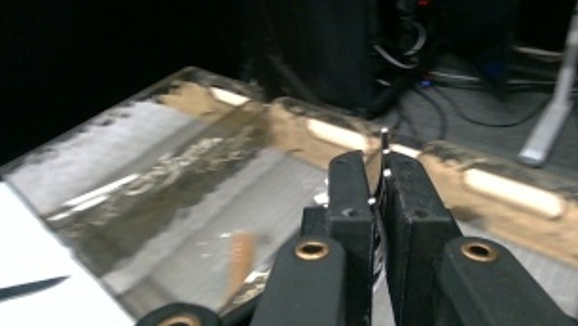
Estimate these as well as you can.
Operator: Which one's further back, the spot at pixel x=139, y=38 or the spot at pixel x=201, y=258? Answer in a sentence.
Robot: Comparing how far the spot at pixel x=139, y=38 and the spot at pixel x=201, y=258 are from the camera, the farther is the spot at pixel x=139, y=38.
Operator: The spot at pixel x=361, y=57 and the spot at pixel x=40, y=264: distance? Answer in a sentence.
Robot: The spot at pixel x=40, y=264 lies at a distance from the spot at pixel x=361, y=57 of about 49.1 inches.
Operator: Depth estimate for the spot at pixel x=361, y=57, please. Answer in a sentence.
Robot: The z-distance from the camera to the spot at pixel x=361, y=57 is 58.2 inches.
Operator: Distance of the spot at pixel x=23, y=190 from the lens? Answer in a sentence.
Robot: The distance between the camera and the spot at pixel x=23, y=190 comes out to 19.3 inches.
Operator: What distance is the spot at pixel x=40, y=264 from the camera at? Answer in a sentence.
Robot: By my estimate, the spot at pixel x=40, y=264 is 18.1 inches from the camera.
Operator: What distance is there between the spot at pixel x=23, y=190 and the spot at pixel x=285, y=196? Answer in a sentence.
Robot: The direct distance between the spot at pixel x=23, y=190 and the spot at pixel x=285, y=196 works out to 11.6 inches.
